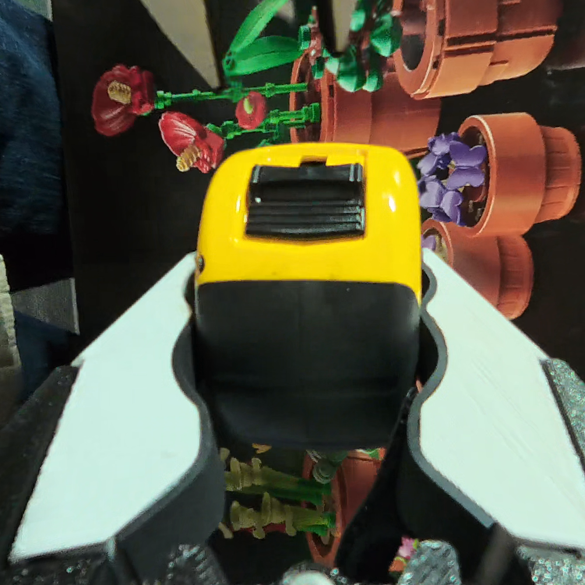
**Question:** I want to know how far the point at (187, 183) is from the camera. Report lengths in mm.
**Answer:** 196 mm

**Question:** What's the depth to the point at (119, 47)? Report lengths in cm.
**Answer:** 20.2 cm

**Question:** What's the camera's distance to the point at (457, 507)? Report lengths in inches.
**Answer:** 2.5 in

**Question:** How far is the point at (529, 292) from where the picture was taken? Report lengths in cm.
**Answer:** 15.4 cm

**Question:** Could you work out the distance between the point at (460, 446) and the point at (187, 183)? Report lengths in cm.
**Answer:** 15.8 cm

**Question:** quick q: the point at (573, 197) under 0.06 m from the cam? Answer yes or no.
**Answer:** no

